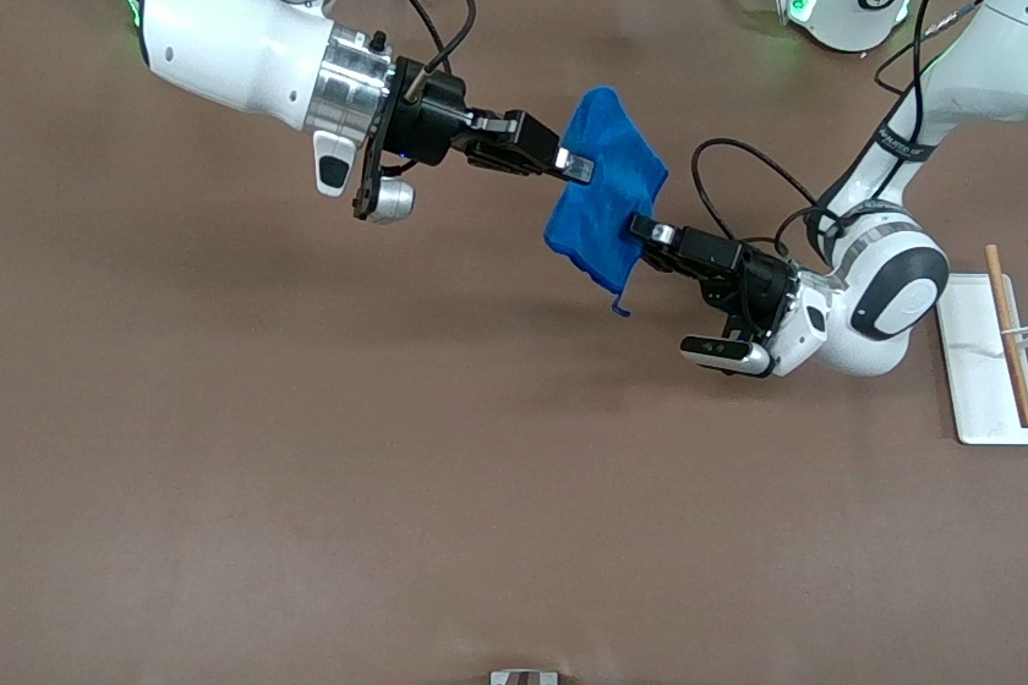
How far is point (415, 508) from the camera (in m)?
1.048
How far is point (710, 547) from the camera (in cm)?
102.4
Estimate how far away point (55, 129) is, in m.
1.268
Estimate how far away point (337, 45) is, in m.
0.582
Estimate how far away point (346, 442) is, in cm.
108.4
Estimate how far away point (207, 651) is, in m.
0.993
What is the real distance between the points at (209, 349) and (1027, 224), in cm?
120.5
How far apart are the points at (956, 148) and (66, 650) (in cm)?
142.2
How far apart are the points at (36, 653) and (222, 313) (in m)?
0.481
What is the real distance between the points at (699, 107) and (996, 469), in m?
0.660
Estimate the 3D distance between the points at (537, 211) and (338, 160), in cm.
58.8
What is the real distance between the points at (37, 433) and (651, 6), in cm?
113.2
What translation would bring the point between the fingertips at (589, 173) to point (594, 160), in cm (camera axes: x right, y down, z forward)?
0.4, -0.9, -0.7
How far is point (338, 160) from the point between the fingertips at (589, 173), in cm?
21.3
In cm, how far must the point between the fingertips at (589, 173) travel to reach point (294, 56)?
26.1
